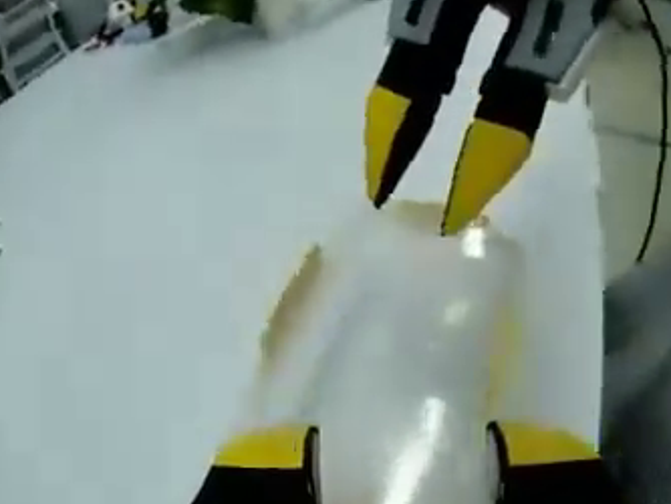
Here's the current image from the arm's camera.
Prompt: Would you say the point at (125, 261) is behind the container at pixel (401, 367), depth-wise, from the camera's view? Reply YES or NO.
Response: YES.

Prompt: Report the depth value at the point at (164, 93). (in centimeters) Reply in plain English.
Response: The distance between the lens and the point at (164, 93) is 57.3 cm.

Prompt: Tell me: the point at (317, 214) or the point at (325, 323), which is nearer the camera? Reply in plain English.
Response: Looking at the point at (317, 214) and the point at (325, 323), the camera sits closer to the point at (325, 323).

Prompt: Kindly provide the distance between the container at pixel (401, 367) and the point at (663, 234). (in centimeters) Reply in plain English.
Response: The distance from the container at pixel (401, 367) to the point at (663, 234) is 153.0 cm.

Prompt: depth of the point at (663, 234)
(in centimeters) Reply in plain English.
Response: The point at (663, 234) appears at a camera distance of 123.9 cm.

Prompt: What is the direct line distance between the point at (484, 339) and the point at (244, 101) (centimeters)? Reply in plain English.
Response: As the crow flies, the point at (484, 339) to the point at (244, 101) is 41.0 cm.

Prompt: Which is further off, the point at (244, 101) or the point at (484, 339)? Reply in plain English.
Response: From the camera's viewpoint, the farther of the point at (244, 101) and the point at (484, 339) is the point at (244, 101).

